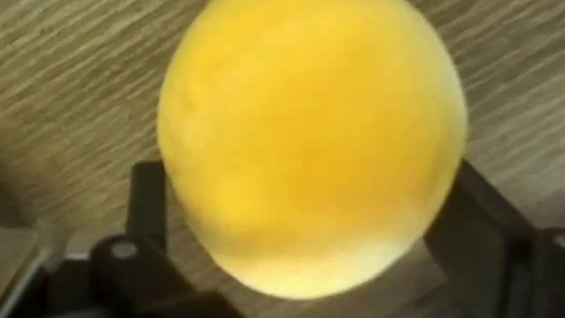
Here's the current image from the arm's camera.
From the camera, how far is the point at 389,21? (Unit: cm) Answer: 14
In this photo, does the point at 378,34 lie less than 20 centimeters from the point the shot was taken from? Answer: Yes
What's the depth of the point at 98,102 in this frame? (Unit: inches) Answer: 7
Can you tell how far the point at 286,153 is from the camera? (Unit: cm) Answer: 13
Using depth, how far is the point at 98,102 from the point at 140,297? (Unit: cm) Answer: 9
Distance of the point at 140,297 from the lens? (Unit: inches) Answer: 4
